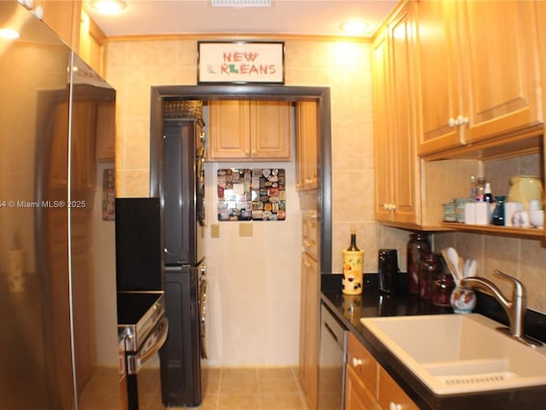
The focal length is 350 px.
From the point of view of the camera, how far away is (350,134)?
83.4 inches

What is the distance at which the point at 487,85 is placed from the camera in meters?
1.16

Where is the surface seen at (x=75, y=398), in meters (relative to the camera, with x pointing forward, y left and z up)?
(0.79, 0.45, -0.44)

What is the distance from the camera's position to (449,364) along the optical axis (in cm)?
125

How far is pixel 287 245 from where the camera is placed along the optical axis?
324cm

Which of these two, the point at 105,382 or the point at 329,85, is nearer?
the point at 105,382

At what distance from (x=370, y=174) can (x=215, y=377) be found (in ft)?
7.18

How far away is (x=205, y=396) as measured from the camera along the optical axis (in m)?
2.73

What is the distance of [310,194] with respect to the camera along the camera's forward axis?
8.95 ft

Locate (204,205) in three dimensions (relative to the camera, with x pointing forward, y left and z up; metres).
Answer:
(2.93, 0.58, 0.00)

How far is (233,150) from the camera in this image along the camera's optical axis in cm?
299

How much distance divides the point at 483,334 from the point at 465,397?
0.61 metres

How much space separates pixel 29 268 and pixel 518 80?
1309mm

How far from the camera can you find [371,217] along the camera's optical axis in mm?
2132

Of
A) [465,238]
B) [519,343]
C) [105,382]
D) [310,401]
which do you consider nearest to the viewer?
[105,382]

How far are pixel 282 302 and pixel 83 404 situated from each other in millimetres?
2517

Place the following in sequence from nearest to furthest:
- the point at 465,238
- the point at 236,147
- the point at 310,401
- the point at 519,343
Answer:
1. the point at 519,343
2. the point at 465,238
3. the point at 310,401
4. the point at 236,147

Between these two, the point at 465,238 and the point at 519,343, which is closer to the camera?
the point at 519,343

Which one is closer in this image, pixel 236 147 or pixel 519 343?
pixel 519 343

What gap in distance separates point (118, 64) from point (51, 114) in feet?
5.15

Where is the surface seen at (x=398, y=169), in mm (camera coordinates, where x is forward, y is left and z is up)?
(1824, -653, 183)

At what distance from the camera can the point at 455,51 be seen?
132cm

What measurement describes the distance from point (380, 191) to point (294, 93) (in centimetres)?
77
